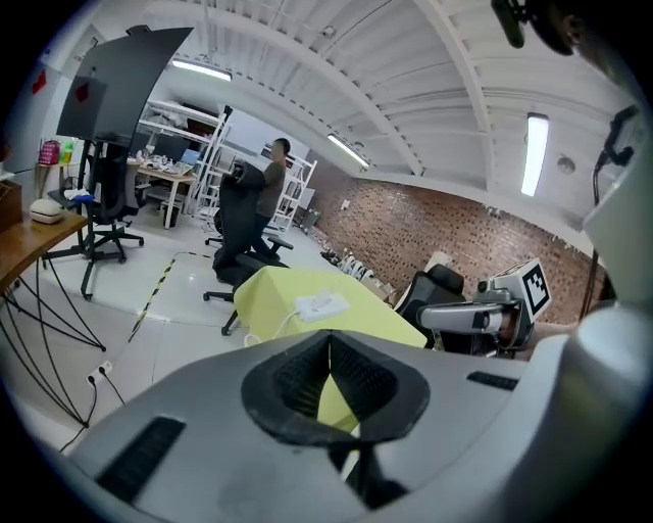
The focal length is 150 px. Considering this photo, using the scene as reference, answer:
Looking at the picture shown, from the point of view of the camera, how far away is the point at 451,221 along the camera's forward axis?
2231mm

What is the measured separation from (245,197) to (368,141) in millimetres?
3222

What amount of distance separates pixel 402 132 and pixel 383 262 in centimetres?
249.6

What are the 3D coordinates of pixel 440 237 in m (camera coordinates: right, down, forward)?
(1.950, -0.312, 2.348)

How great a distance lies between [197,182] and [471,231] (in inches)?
189.05

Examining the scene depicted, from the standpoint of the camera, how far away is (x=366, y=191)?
393.9cm

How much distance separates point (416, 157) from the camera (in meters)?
2.566

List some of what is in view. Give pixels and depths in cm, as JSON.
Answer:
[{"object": "power strip", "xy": [320, 303], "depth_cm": 50.5}]

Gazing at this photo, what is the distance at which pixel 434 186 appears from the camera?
8.349 ft

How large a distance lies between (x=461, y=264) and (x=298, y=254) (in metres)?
3.032

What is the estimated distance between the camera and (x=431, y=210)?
255.2cm

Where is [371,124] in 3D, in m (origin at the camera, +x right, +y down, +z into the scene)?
(0.785, -2.396, 2.254)

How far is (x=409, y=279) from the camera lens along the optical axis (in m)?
2.641

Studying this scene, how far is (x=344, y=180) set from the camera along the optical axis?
4.785 metres

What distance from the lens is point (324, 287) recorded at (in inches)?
27.62

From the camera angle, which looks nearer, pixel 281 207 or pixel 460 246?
pixel 460 246

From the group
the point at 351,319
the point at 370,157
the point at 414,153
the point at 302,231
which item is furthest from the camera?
the point at 302,231

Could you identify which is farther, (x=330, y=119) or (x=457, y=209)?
(x=330, y=119)
